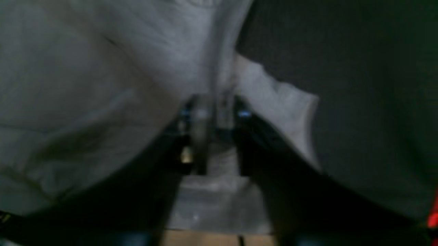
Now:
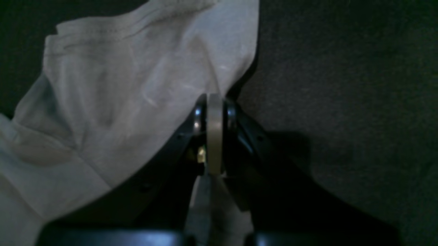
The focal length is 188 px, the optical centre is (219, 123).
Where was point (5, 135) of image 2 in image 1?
out of view
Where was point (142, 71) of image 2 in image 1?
out of view
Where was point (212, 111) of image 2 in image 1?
moved
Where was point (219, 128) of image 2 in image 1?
moved
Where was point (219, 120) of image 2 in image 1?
moved
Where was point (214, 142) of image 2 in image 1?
moved
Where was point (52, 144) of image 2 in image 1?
out of view
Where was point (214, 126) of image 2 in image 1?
moved
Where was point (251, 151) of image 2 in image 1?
on the gripper
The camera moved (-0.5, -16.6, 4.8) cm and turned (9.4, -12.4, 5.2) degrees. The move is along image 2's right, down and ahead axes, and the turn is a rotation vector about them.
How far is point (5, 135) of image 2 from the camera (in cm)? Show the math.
In image 1: out of view, so can't triangulate
Estimated depth ≈ 14.7 cm
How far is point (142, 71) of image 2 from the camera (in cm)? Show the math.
In image 1: out of view, so can't triangulate
Estimated depth ≈ 13.2 cm
